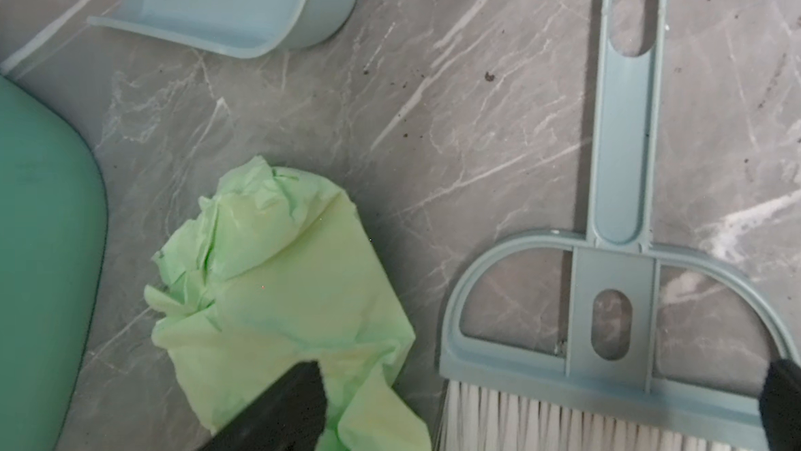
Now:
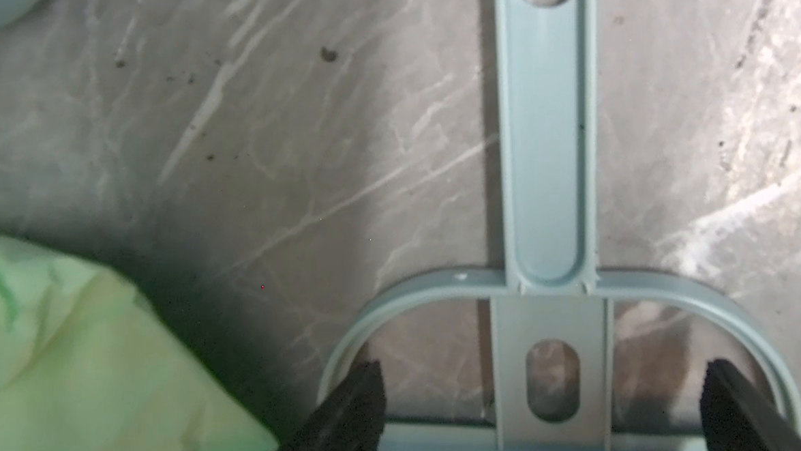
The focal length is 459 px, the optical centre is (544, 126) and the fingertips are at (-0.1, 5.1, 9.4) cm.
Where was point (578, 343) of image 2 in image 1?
[632, 294]
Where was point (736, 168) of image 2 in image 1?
[757, 180]
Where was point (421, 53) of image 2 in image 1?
[547, 81]
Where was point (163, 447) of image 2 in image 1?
[350, 317]
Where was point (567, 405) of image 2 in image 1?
[620, 350]
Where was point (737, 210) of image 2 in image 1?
[757, 212]
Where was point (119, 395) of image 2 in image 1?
[332, 275]
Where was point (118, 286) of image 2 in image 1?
[347, 202]
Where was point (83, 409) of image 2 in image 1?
[308, 282]
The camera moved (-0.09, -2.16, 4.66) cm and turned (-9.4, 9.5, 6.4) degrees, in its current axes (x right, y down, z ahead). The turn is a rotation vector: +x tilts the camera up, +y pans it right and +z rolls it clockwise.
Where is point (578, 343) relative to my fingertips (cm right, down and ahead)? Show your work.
Same point in image 1: (632, 294)
Lens distortion: small
Without the rotation = (632, 294) rotated by (9.4, -9.5, -6.4) degrees = (566, 204)
Shift in y = 204 - 343 = -139 px
Pixels from centre = 204 - 126 = 78 px
Depth = (focal length * move down - pixels from centre * move ahead) / shift = (459 * (-2.16) - 78 * 4.66) / (-139) = (-991.44 - 363.48) / (-139) = -1354.92 / (-139) = 9.7 cm
Right of the camera: about 0.7 cm
Down from the camera: about 4.3 cm
From the fingertips = (right, down, depth) - fingertips = (0.7, 4.3, 9.7) - (-0.1, 5.1, 9.4) = (0.8, -0.8, 0.3) cm
If I closed now, would that point be between the fingertips? maybe
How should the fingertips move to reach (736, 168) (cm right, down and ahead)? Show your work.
Same point in image 1: (757, 180)
Lens distortion: small
Without the rotation = (757, 180) rotated by (9.4, -9.5, -6.4) degrees = (670, 85)
Shift in y = 85 - 168 = -83 px
Pixels from centre = 85 - 126 = -41 px
Depth = (focal length * move down - pixels from centre * move ahead) / shift = (459 * (-2.16) - (-41) * 4.66) / (-83) = (-991.44 - (-191.06)) / (-83) = -800.38 / (-83) = 9.6 cm
Right of the camera = (x - centre x) * depth / focal length = (736 - 544) * 9.6 / 459 = 4.0 cm
Down from the camera = (y - centre y) * depth / focal length = (168 - 126) * 9.6 / 459 = 0.9 cm
From the fingertips = (right, down, depth) - fingertips = (4.0, 0.9, 9.6) - (-0.1, 5.1, 9.4) = (4.1, -4.2, 0.2) cm
If I closed now, would that point be between the fingertips? no
